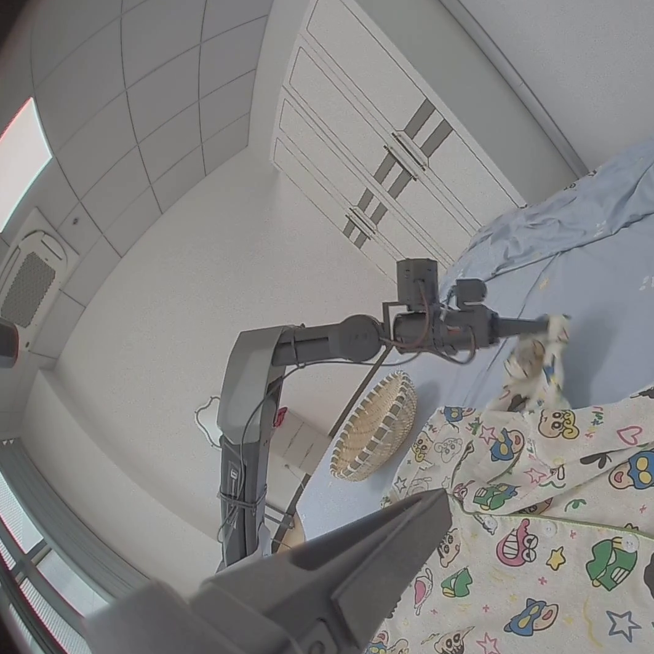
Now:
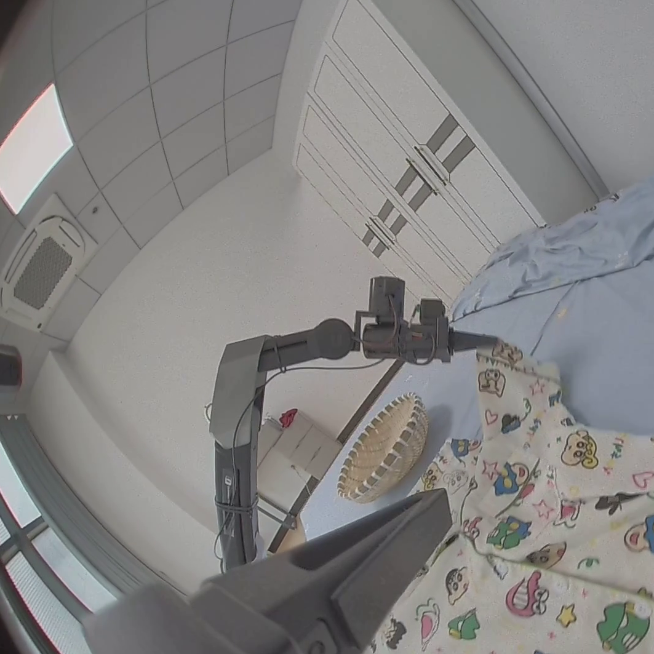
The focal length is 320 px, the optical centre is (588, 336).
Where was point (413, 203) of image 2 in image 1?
[392, 190]
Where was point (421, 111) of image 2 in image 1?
[398, 97]
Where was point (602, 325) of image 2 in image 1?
[583, 289]
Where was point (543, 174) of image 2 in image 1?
[522, 155]
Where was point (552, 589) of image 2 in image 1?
[541, 535]
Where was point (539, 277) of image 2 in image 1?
[520, 252]
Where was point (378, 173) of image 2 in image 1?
[357, 162]
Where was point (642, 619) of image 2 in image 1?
[629, 553]
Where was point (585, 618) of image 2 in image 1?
[574, 558]
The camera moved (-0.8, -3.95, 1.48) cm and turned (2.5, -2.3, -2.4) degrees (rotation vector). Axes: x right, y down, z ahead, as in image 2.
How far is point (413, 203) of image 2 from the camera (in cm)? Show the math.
Same point in image 1: (392, 190)
Lens distortion: too large to triangulate
Estimated depth ≈ 157.8 cm
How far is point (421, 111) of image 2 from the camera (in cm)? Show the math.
Same point in image 1: (398, 97)
Lens distortion: too large to triangulate
Estimated depth ≈ 113.3 cm
